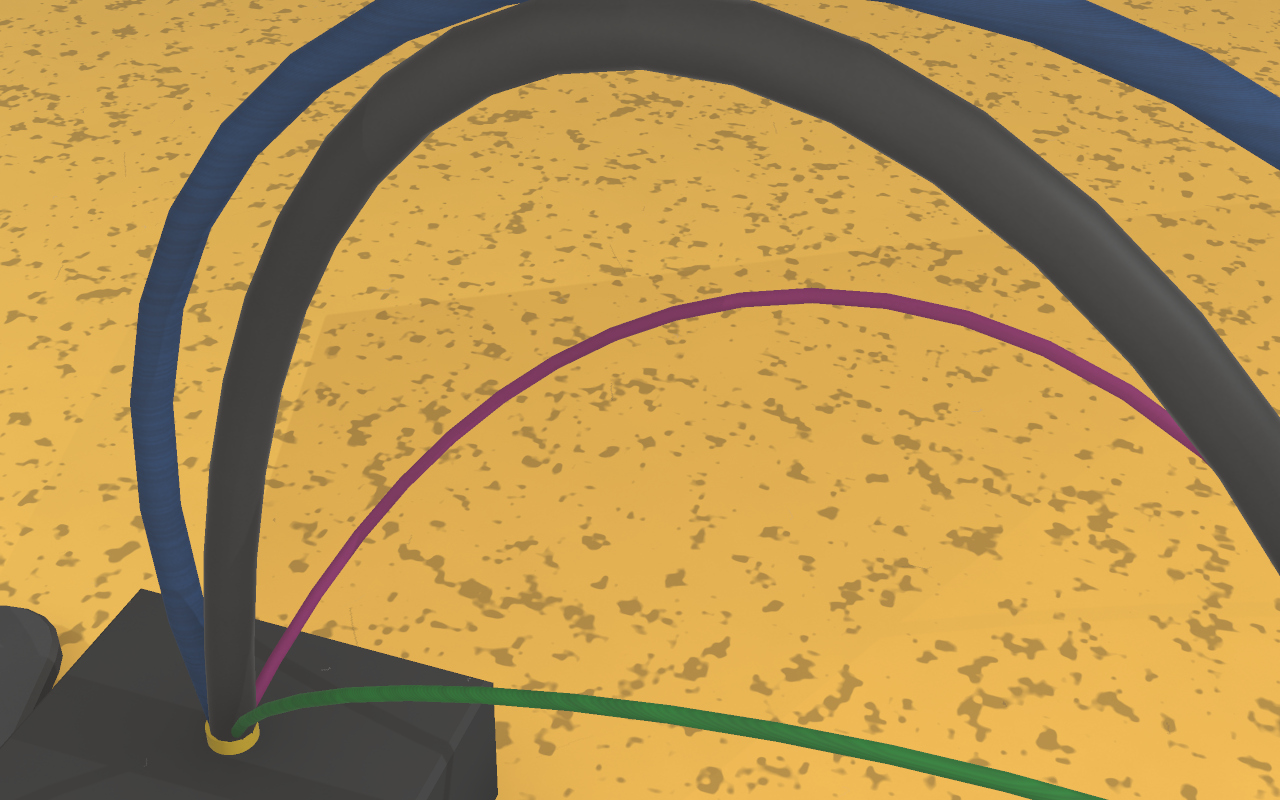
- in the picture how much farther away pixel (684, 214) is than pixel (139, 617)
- I'd say 0.329 metres.
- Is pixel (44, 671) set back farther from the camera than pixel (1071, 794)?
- yes
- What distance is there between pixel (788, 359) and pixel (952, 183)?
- Somewhere around 0.470 metres.
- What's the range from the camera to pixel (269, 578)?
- Looks like 0.577 metres.
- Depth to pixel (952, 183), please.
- The camera is 0.234 metres from pixel (952, 183).
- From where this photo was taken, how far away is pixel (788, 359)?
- Maybe 0.704 metres.
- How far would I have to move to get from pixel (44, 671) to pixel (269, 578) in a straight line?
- 0.086 metres or so.
